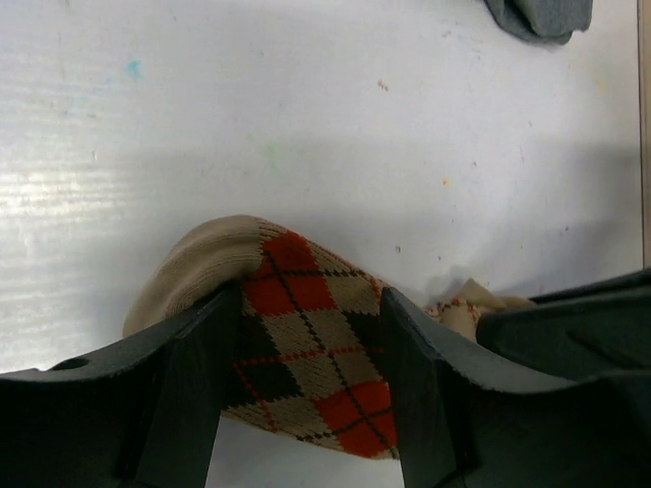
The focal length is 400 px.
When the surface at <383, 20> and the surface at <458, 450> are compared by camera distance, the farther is the surface at <383, 20>.
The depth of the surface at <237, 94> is 15.6 centimetres.
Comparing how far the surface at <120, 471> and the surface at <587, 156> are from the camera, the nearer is the surface at <120, 471>.
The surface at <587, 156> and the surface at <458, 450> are 24.6 centimetres apart.
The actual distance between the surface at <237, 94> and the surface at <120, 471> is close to 13.1 centimetres.
